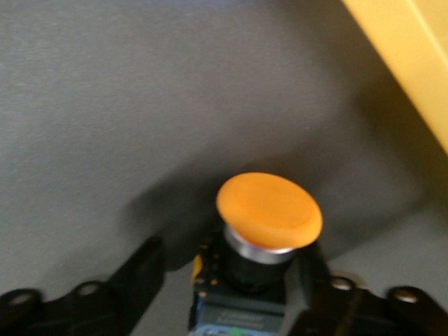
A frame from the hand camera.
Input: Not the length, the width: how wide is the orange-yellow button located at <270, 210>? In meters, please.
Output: 0.036
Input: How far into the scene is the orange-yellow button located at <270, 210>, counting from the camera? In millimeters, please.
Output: 117
